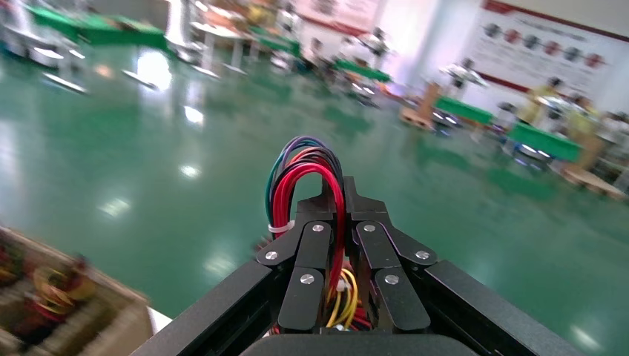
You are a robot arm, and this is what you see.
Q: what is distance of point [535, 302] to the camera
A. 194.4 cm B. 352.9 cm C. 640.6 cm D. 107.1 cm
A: A
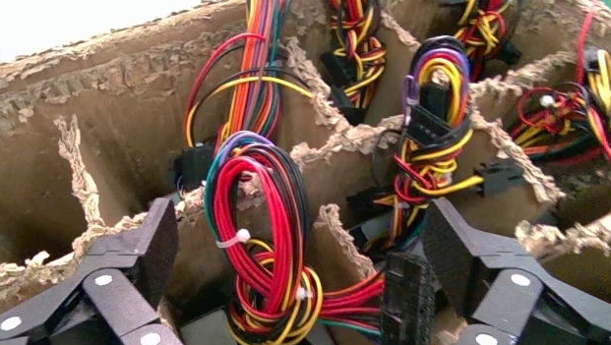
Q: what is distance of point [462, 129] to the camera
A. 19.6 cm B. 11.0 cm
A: A
